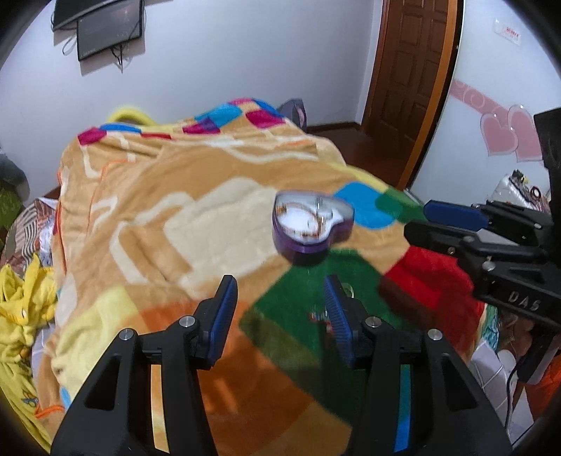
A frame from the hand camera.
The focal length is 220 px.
Prompt: How far back from the lens is pixel <325, 258> in meters?
Response: ~0.232 m

Prompt: What depth does the camera see pixel <343, 129> at in meters?
Response: ~2.006 m

Prompt: What's the depth to pixel <220, 258> in meters?
Response: ~0.232 m

Prompt: please estimate depth for pixel <217, 93>
I need it in meters.
Response: ~1.170 m

